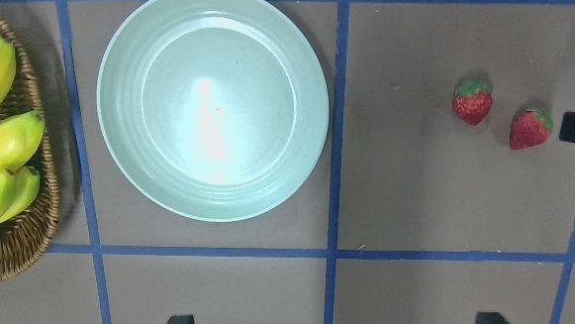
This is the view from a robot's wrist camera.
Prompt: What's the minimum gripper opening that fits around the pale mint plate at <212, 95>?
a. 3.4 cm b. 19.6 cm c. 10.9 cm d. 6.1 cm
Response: b

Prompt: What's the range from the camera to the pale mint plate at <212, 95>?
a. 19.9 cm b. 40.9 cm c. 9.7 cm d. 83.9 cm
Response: b

